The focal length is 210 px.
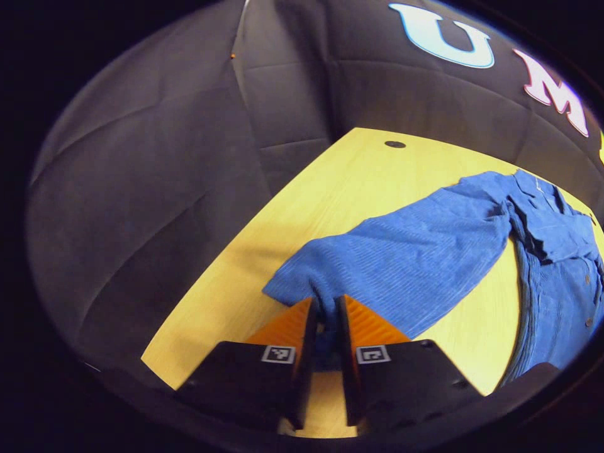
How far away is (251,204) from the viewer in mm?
720

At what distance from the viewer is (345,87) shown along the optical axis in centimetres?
47.2

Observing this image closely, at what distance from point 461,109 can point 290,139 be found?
0.582 m

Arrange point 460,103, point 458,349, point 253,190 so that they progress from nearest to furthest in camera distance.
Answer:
1. point 458,349
2. point 460,103
3. point 253,190

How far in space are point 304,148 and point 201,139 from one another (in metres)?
0.367

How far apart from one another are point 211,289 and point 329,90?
68.7cm

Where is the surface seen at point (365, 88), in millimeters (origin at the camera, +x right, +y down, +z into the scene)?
(172, -473, 447)

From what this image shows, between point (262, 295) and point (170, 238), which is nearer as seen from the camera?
point (262, 295)

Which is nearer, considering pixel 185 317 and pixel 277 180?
pixel 185 317

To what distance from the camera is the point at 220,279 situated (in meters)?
0.181

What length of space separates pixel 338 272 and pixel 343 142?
430 millimetres

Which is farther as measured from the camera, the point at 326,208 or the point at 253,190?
the point at 253,190

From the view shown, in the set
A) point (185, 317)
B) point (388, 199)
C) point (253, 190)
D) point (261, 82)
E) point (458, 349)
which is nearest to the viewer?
point (458, 349)

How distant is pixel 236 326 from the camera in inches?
5.52

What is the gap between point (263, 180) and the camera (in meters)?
0.741

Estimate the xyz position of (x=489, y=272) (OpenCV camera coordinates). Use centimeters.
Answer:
(18.8, 5.3, 13.3)

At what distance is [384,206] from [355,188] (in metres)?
0.059

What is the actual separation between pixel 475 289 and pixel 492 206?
161mm

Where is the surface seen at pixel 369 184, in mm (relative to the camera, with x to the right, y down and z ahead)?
(101, -72, 285)

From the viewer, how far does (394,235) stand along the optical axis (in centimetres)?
17.9

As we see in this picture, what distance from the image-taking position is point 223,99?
471 mm

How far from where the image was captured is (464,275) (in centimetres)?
13.1

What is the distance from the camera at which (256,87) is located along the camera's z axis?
1.655ft
